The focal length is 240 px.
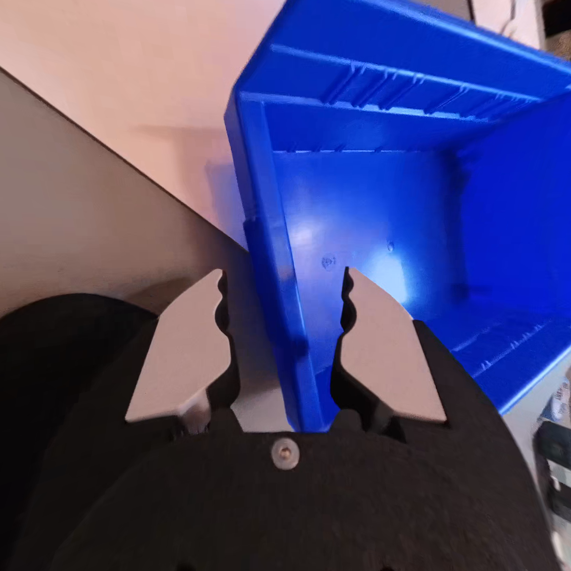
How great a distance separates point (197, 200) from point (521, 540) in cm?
18.8

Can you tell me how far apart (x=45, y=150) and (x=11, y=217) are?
4.0cm

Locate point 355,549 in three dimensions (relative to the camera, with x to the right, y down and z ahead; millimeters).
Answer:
(11, 42, 38)

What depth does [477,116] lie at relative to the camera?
0.21m

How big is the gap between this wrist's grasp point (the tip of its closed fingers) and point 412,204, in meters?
0.19

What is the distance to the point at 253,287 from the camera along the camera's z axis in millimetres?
183

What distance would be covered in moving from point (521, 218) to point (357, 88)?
0.23 meters

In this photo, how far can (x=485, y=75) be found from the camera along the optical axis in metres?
0.15

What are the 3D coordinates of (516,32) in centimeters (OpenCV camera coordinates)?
(30.1, -33.0, 31.3)

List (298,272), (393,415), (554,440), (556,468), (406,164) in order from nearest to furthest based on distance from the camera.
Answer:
(393,415) < (298,272) < (406,164) < (554,440) < (556,468)

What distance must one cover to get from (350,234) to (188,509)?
21.3cm

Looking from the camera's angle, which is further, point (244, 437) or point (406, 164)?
point (406, 164)

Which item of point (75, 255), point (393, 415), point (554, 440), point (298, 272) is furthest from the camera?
point (554, 440)

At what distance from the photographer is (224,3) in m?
0.17

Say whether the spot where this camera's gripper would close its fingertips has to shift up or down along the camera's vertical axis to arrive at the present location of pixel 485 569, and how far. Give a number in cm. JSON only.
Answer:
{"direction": "down", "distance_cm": 5.2}

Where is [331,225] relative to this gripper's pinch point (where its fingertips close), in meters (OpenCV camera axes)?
(0.041, -0.044, 0.067)

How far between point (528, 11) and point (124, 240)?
0.60 m

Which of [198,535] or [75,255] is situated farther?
[75,255]

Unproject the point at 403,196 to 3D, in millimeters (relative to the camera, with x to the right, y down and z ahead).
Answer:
(121, -92, 246)

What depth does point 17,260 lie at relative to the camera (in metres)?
0.13

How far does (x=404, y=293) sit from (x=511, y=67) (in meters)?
0.18

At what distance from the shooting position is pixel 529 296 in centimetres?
25.4

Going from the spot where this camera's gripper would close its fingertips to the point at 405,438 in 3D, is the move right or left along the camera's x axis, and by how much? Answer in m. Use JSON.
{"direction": "right", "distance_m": 0.028}

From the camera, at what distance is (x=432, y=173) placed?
0.26 m

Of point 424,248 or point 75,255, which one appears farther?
point 424,248

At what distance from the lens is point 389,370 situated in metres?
0.07

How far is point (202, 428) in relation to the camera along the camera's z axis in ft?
0.23
